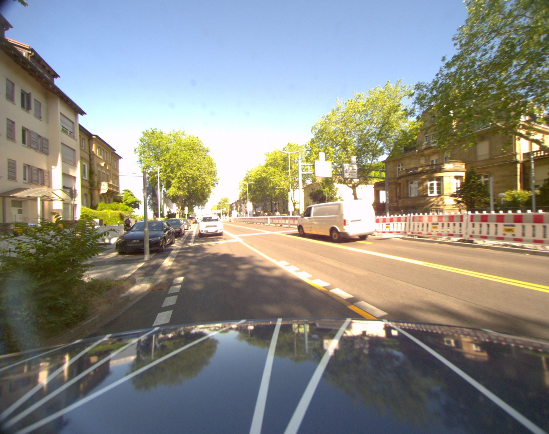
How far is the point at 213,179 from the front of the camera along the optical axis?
4468 centimetres

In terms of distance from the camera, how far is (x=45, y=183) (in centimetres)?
1820

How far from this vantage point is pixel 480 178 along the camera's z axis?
67.0 ft

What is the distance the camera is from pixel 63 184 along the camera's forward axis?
19749 millimetres

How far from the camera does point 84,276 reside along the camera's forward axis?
3447 millimetres

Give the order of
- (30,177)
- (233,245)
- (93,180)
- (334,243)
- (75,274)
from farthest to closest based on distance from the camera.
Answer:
(93,180) > (30,177) > (233,245) > (334,243) > (75,274)

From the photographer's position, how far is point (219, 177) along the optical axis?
45410 mm

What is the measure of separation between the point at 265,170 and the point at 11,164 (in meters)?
43.9

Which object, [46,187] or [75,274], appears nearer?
[75,274]

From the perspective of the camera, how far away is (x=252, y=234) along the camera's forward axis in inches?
661

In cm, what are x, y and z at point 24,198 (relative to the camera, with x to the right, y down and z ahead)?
(-1705, -126, 1447)

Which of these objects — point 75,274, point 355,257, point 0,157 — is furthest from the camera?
point 0,157

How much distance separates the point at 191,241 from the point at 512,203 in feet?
100

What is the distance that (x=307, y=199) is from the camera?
64.3 meters

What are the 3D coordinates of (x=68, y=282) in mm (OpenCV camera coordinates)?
(-3127, 987, 3198)

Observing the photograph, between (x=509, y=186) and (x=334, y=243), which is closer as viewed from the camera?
(x=334, y=243)

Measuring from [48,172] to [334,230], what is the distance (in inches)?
979

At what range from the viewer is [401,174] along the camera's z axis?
1179 inches

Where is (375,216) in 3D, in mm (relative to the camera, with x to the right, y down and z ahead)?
(4048, -17, 8059)

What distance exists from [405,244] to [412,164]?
98.8ft

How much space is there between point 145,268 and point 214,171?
43290mm

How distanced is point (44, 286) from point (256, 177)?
61.0 metres

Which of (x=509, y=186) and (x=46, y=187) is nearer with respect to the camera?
(x=46, y=187)
